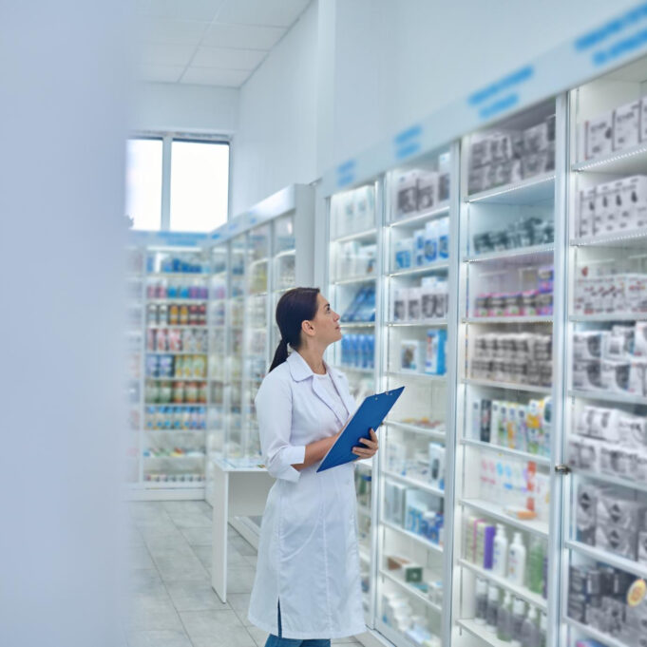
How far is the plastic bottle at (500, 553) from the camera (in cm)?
366.6
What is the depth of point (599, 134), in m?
2.977
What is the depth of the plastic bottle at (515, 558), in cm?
355.9
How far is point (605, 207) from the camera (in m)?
2.939
